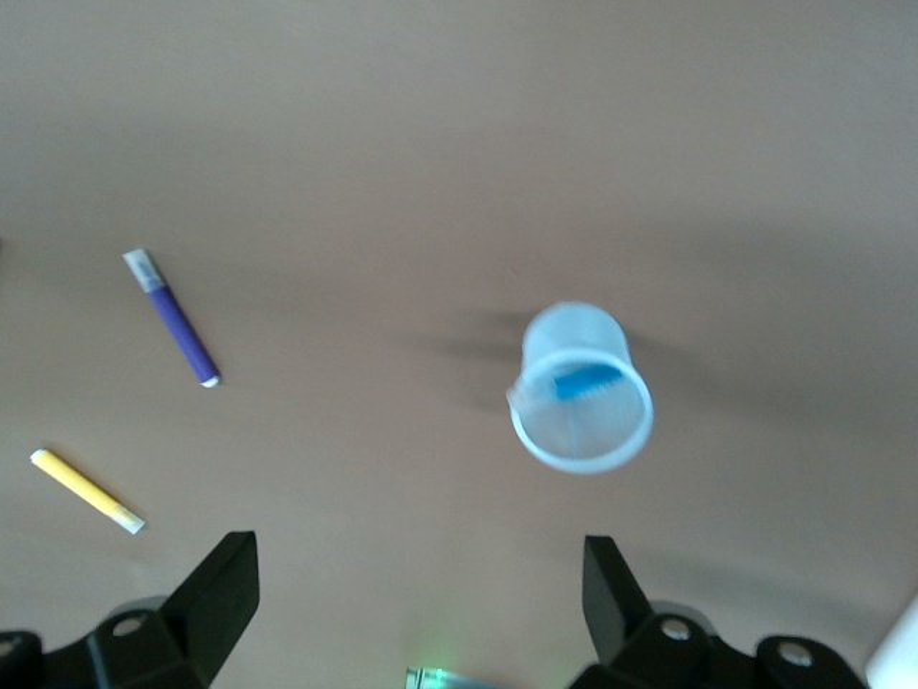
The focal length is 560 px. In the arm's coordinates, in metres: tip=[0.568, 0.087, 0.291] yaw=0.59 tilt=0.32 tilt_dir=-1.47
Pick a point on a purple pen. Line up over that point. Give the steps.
Purple pen: at (138, 259)
Going straight down, the gripper lands at: (502, 278)
Offset right in the image ≈ -0.306 m
Offset up in the image ≈ 0.009 m
Image right, in the arm's axes = (cos(yaw), sin(yaw)) = (cos(0.59), sin(0.59)) = (0.831, 0.556)
Image up, in the arm's axes = (-sin(yaw), cos(yaw)) = (-0.556, 0.831)
Move = offset right * image right + offset up * image up = -0.306 * (0.831, 0.556) + 0.009 * (-0.556, 0.831) = (-0.259, -0.163) m
Goal = tip + move = (0.568, 0.087) + (-0.259, -0.163) = (0.309, -0.076) m
Length of the move = sqrt((-0.259)^2 + (-0.163)^2) = 0.306 m
Lined up already (within 0.02 m)? 0.306 >= 0.02, so no
